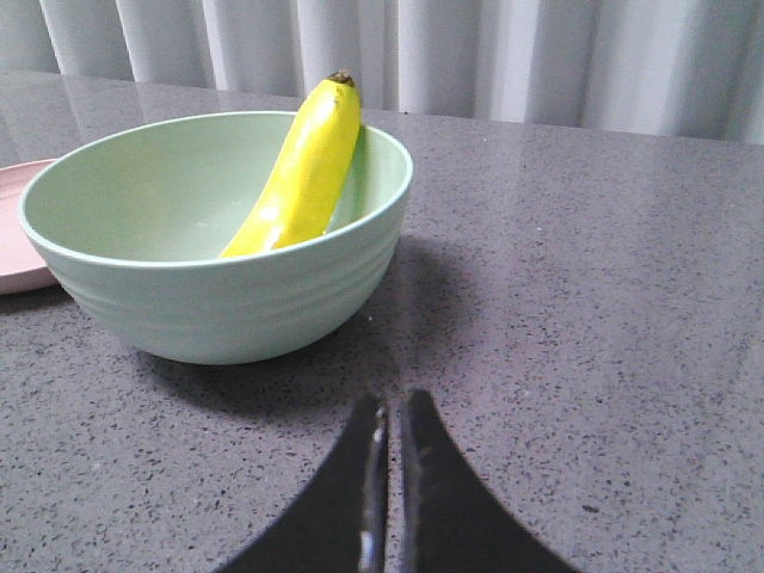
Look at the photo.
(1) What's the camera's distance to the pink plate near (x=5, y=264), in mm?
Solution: 404 millimetres
